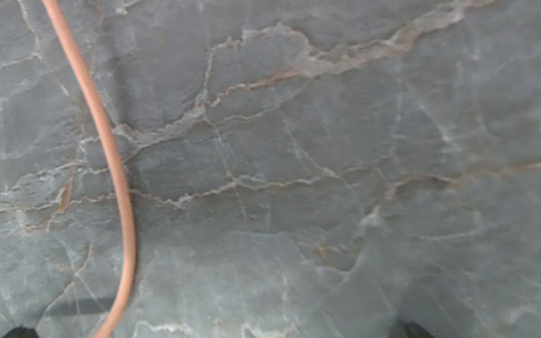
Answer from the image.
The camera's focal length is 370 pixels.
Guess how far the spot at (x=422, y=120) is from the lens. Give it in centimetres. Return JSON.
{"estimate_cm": 10.1}
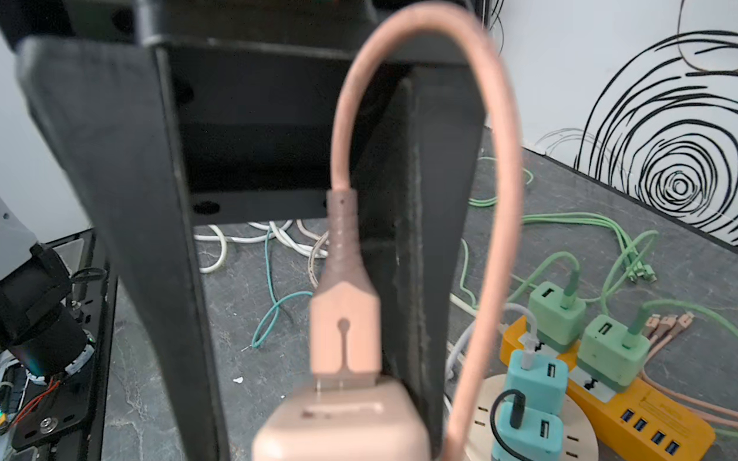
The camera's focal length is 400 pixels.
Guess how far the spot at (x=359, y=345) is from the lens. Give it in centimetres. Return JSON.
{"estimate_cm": 7.6}
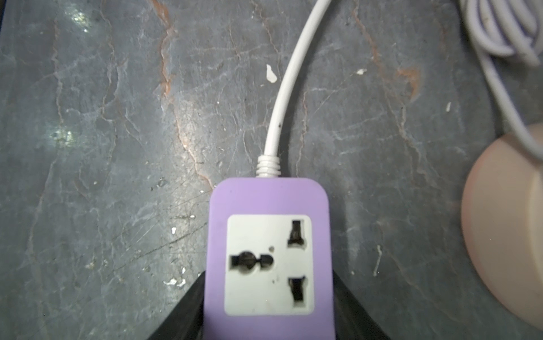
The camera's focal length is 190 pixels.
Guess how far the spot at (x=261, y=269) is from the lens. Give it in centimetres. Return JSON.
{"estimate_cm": 7.2}
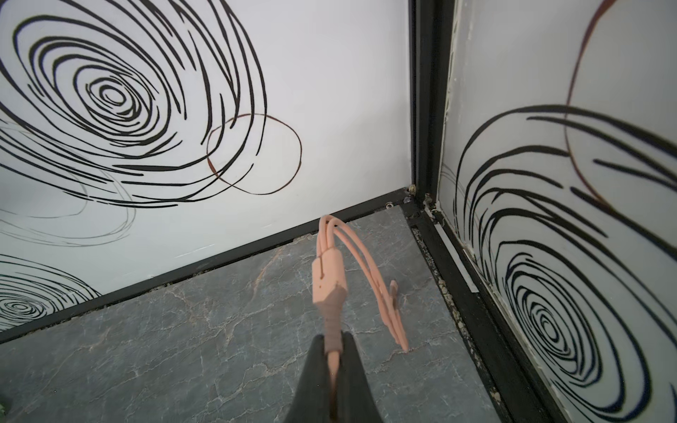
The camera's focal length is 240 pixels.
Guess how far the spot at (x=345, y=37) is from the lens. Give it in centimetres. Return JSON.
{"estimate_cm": 23.0}
